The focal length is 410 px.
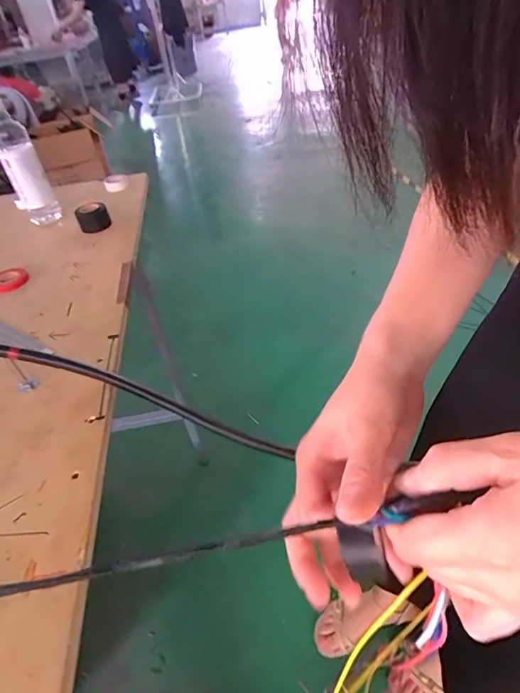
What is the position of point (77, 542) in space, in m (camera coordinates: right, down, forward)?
(-0.158, 0.170, 0.357)

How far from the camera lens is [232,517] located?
1190 millimetres

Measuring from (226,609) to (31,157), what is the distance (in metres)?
1.13

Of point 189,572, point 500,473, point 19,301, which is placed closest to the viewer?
point 500,473

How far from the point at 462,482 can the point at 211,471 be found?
1212 millimetres

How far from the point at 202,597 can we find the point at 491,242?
41.97 inches

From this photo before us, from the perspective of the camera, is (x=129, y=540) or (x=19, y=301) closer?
(x=19, y=301)

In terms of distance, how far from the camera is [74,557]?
0.35 meters

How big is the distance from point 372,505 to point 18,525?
331 mm

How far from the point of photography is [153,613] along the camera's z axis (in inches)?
39.94

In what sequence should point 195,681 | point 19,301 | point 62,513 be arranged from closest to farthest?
point 62,513 → point 19,301 → point 195,681

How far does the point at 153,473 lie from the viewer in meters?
1.26

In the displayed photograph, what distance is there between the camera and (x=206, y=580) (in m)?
1.08

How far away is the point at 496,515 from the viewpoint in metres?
0.17

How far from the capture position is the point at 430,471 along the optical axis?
0.20 metres

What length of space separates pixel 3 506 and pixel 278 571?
2.916 feet

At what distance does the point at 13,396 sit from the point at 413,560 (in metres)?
0.47

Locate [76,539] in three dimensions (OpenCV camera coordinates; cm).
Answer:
(-16.0, 16.8, 35.9)

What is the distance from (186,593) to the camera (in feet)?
3.46

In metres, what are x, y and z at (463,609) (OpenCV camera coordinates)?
(0.102, 0.133, 0.208)

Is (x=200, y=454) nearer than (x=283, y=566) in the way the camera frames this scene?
No

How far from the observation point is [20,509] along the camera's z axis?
382 millimetres

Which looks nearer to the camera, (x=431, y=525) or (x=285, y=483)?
(x=431, y=525)
